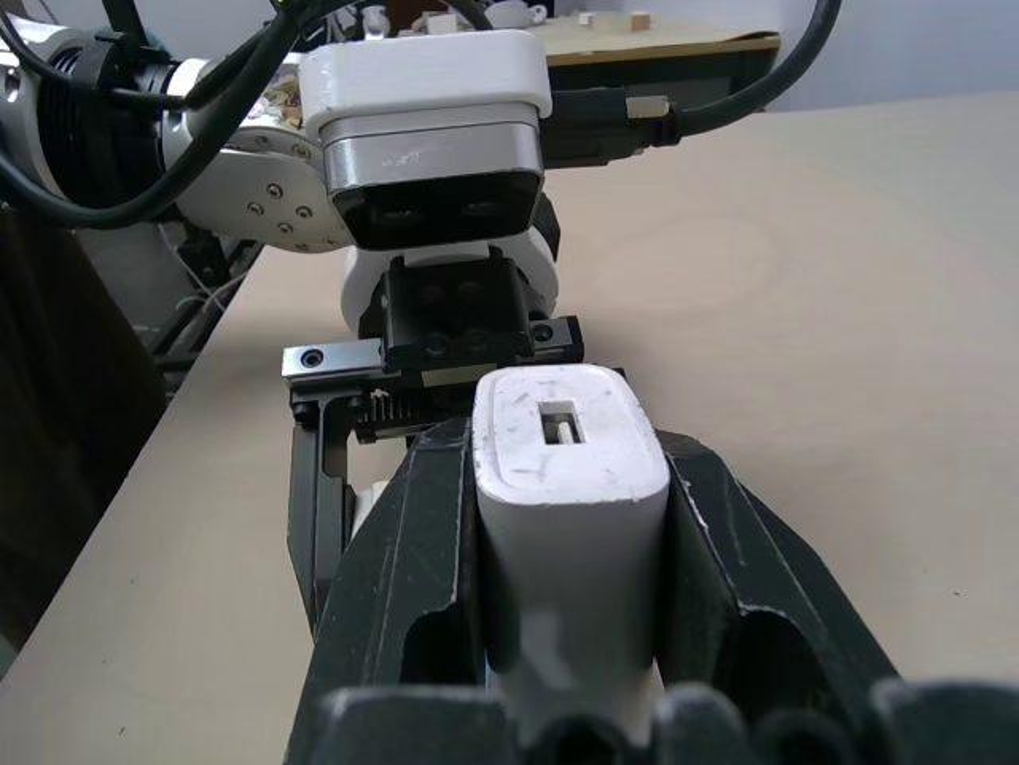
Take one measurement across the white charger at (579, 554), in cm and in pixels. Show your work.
Physical size ≈ 1.9 cm
Endpoints: (491, 554), (658, 554)
Apparent size = 658 − 491 = 167 px
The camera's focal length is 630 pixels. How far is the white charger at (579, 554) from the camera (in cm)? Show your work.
Distance = focal length × physical size ÷ apparent size = 630 × 1.9 ÷ 167 = 7.2 cm
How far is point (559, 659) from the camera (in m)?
0.075
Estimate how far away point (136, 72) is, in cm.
21.1
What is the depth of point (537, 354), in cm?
16.0
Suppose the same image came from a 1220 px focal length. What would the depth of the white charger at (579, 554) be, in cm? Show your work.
Distance = focal length × physical size ÷ apparent size = 1220 × 1.9 ÷ 167 = 13.9 cm
